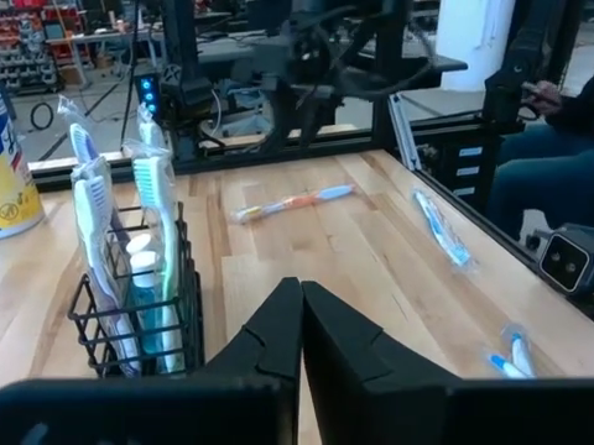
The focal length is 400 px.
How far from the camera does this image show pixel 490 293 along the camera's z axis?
0.41m

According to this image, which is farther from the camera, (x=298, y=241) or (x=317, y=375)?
(x=298, y=241)

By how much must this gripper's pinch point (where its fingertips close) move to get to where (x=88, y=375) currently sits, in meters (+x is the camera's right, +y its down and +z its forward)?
(-0.184, 0.114, 0.225)

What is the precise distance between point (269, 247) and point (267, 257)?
21mm

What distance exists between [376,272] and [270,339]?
0.39 m

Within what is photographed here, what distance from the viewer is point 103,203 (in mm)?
214

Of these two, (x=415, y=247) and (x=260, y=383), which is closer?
(x=260, y=383)

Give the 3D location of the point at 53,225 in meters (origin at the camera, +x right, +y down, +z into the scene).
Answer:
(-0.364, 0.004, 0.566)

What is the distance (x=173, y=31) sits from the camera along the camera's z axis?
1.912 ft

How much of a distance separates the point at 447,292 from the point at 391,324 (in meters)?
0.08

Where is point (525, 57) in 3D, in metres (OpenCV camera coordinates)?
(0.386, -0.281, 0.713)

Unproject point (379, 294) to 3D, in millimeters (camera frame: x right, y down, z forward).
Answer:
(83, 74, 418)

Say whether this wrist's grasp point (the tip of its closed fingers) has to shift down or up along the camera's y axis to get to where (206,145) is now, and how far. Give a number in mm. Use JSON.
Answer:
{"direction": "up", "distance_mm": 159}

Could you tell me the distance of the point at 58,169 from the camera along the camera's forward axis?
0.71m

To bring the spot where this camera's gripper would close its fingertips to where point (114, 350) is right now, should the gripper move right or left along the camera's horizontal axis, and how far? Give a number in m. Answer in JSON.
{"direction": "left", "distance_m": 0.141}

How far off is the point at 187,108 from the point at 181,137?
62mm

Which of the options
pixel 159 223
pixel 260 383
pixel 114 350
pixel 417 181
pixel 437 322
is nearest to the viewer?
pixel 260 383

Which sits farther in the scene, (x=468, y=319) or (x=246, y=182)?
(x=246, y=182)

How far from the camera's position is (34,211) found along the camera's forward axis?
56.3 cm

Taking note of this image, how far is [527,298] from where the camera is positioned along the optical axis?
0.41 m

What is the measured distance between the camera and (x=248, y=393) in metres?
0.03

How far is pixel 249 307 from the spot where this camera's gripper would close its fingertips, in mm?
310

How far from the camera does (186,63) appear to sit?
0.61 meters

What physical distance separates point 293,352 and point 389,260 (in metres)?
0.41

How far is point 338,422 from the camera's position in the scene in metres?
0.07

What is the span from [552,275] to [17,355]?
20.63 inches

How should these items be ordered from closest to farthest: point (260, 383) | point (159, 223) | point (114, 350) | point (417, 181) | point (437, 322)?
1. point (260, 383)
2. point (159, 223)
3. point (114, 350)
4. point (437, 322)
5. point (417, 181)
